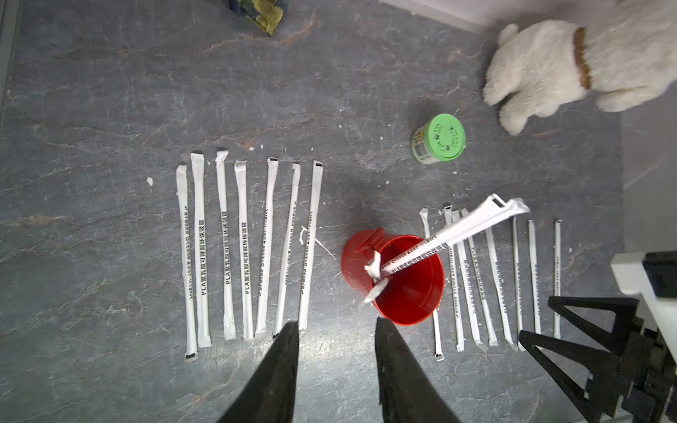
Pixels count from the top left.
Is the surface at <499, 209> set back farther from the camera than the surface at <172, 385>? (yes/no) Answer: no
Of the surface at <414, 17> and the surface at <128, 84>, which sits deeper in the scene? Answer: the surface at <414, 17>
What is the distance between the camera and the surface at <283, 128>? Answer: 35.0 cm
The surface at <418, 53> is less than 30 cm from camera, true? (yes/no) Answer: no
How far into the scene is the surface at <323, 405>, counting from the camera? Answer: 34.2 cm
